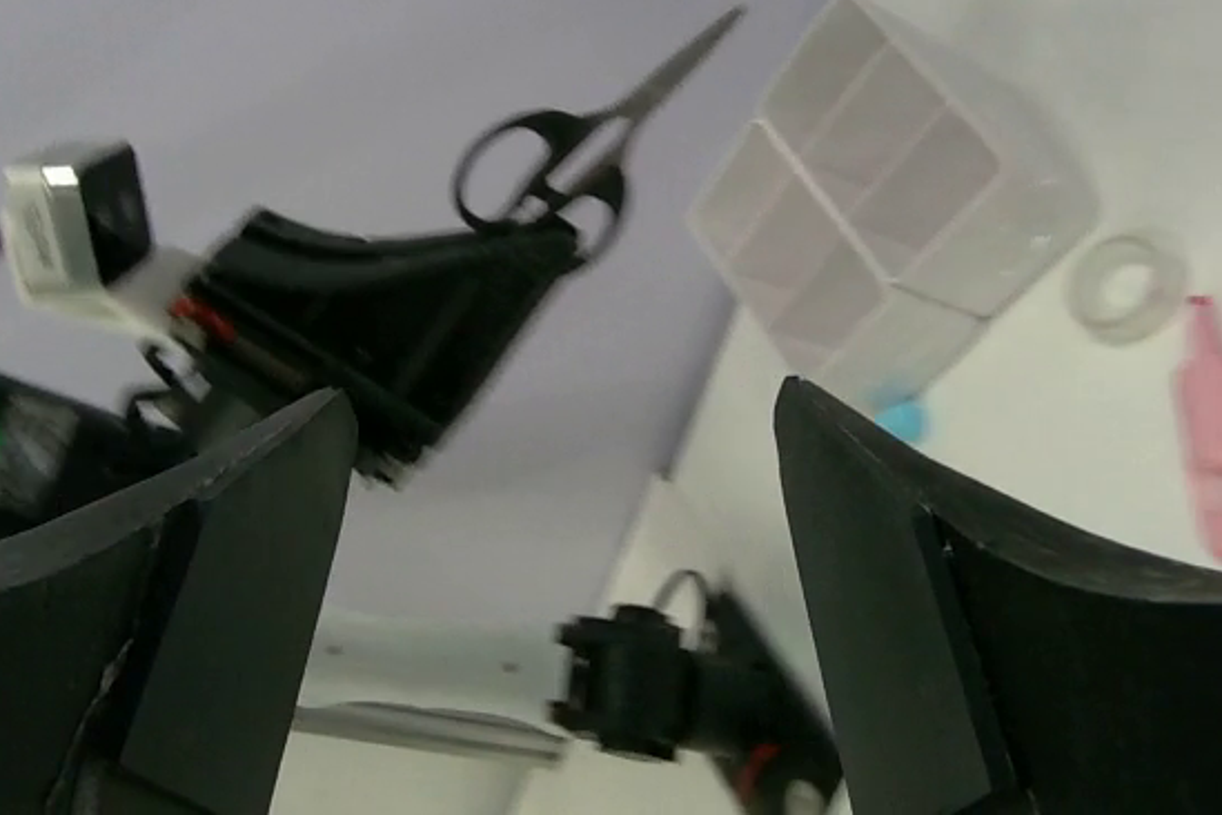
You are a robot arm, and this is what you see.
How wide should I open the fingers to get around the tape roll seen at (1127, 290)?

5.7 centimetres

